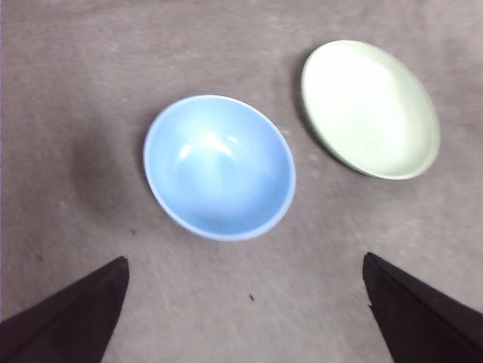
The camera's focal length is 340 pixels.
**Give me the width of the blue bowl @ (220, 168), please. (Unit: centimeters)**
13.9 cm

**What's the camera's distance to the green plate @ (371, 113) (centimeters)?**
46.6 cm

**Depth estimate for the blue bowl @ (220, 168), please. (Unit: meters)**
0.349 m

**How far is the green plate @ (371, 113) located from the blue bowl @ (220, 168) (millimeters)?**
241 mm

